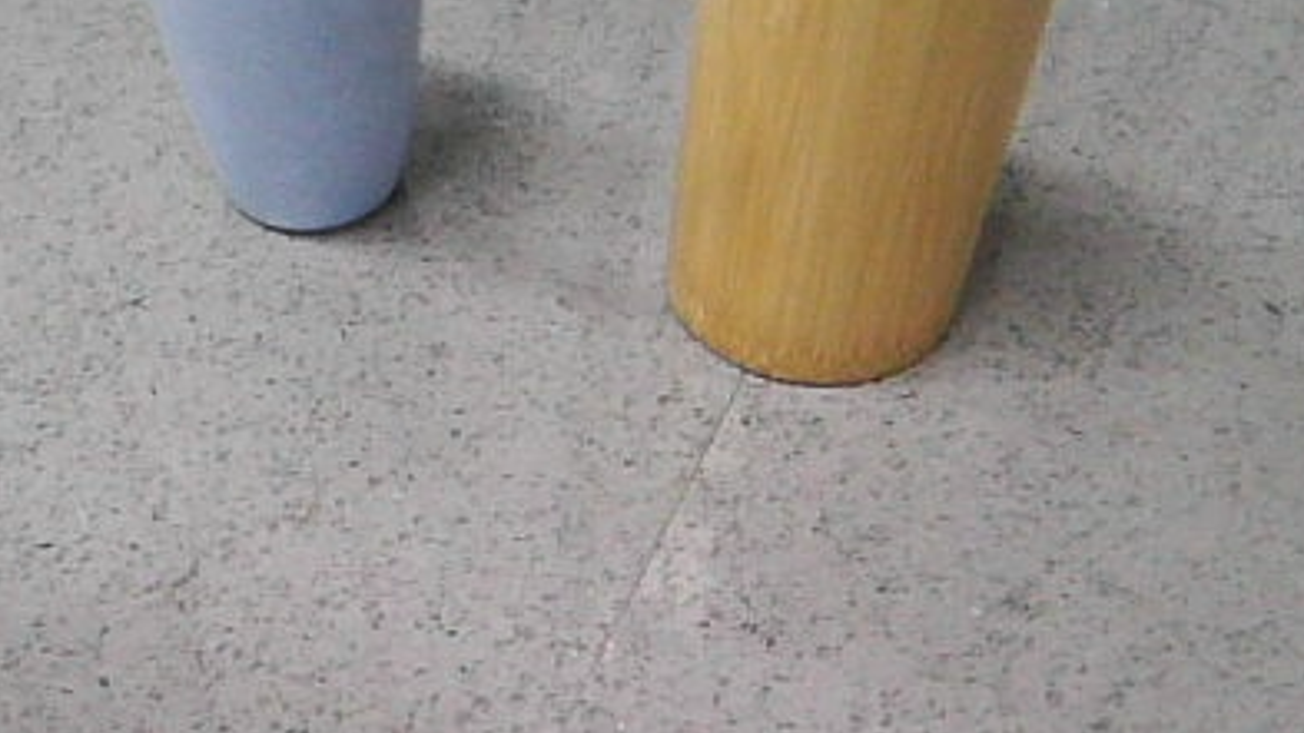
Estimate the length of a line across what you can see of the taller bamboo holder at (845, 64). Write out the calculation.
Real size ≈ 7.6 cm
Edge pixels: (698, 20), (1012, 115)
Apparent size = √((1012 - 698)² + (115 - 20)²) = 328 px
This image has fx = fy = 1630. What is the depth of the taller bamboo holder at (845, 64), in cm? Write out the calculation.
Distance from the camera = focal length × real size / apparent size = 1630 × 7.6 / 328 = 37.8 cm
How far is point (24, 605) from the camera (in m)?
0.392
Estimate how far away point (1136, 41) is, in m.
0.537
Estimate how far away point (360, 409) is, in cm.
43.4
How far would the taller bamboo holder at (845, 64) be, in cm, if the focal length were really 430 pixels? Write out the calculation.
Distance from the camera = focal length × real size / apparent size = 430 × 7.6 / 328 = 10.0 cm
